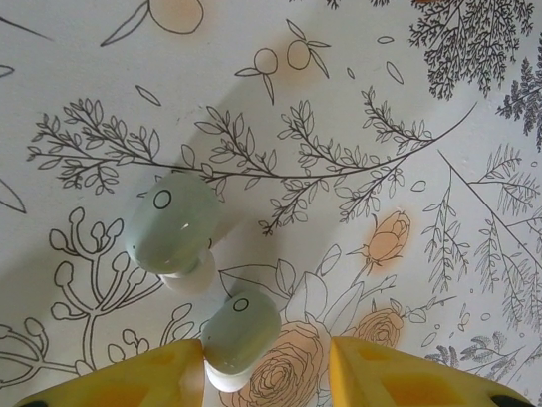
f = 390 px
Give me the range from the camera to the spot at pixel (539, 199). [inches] 6.9 inches
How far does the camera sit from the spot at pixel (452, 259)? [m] 0.152 meters
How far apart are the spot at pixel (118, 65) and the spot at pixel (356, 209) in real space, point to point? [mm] 76 millimeters
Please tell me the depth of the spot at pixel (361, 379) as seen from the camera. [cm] 6.9 centimeters
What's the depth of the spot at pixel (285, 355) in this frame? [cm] 11.9 centimeters
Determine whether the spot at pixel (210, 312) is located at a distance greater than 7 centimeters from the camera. yes
